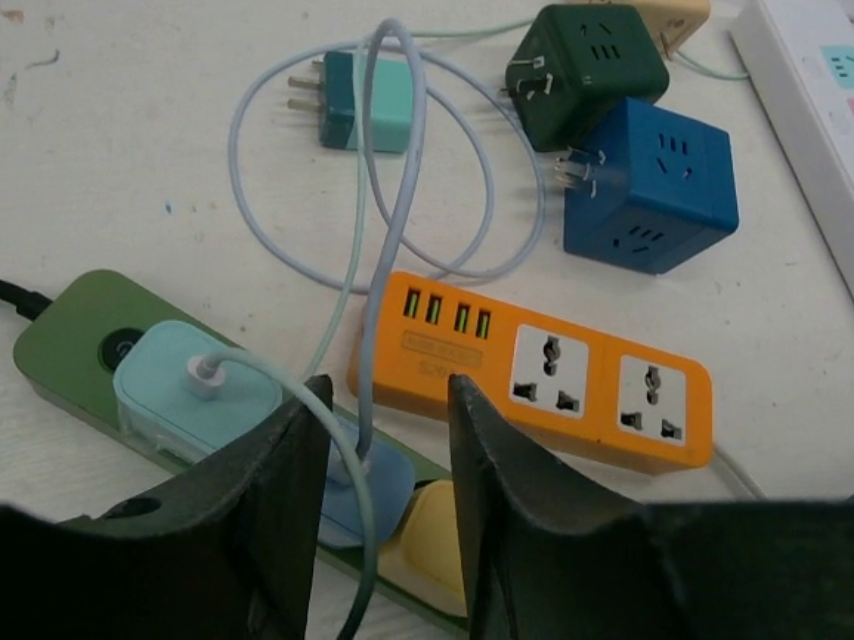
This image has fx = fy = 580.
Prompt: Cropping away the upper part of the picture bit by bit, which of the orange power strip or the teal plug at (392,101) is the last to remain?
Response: the orange power strip

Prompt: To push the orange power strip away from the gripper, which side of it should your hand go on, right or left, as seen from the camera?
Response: left

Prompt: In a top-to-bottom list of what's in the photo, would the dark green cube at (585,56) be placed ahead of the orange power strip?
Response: yes

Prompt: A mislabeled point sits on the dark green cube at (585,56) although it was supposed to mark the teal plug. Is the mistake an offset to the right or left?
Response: right

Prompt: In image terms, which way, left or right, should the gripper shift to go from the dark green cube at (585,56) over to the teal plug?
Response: left

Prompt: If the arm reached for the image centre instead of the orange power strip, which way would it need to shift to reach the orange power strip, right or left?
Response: right

